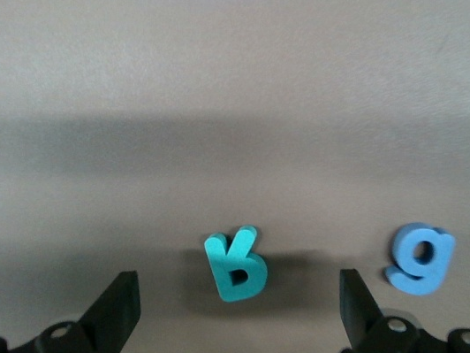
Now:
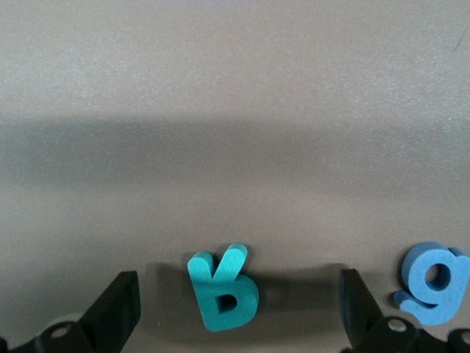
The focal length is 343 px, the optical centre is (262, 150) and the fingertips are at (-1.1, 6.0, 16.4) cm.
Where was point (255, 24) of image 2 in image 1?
[261, 31]
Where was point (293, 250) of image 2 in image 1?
[297, 231]
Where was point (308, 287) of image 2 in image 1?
[311, 263]
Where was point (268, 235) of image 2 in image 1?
[274, 218]
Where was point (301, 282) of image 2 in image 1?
[304, 259]
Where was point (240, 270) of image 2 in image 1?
[250, 249]
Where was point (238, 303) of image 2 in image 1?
[248, 277]
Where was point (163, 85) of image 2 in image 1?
[181, 87]
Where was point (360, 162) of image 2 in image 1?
[355, 152]
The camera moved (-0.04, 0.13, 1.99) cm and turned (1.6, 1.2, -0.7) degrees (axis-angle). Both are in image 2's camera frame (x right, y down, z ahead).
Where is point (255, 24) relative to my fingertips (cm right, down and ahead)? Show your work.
In image 1: (261, 31)
Lens distortion: small
Corrected for the turn = (261, 31) rotated by (-1.6, -1.2, 0.7) degrees = (255, 42)
Shift in y = 42 - 24 = 18 px
Pixels from centre = 42 - 150 = -108 px
Depth = (focal length * move down - pixels from centre * move ahead) / shift = (343 * 0.13 - (-108) * 1.99) / 18 = (44.59 - (-214.92)) / 18 = 259.51 / 18 = 14.4 cm
Right of the camera = (x - centre x) * depth / focal length = (255 - 262) * 14.4 / 343 = -0.3 cm
Down from the camera = (y - centre y) * depth / focal length = (24 - 150) * 14.4 / 343 = -5.3 cm
From the fingertips = (right, down, depth) - fingertips = (-0.3, -5.3, 14.4) - (-1.1, 6.0, 16.4) = (0.8, -11.3, -2.0) cm
Would closing now pinch that exact spot? no
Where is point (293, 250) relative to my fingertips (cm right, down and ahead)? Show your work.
In image 1: (297, 231)
Lens distortion: small
Corrected for the turn = (297, 231) rotated by (-1.6, -1.2, 0.7) degrees = (289, 241)
Shift in y = 241 - 250 = -9 px, too small to triangulate
Depth: about 15.0 cm
Right of the camera = (x - centre x) * depth / focal length = (293 - 262) * 15.0 / 343 = 1.4 cm
Down from the camera = (y - centre y) * depth / focal length = (250 - 150) * 15.0 / 343 = 4.4 cm
From the fingertips = (right, down, depth) - fingertips = (1.4, 4.4, 15.0) - (-1.1, 6.0, 16.4) = (2.5, -1.6, -1.4) cm
Would closing now pinch that exact spot? maybe
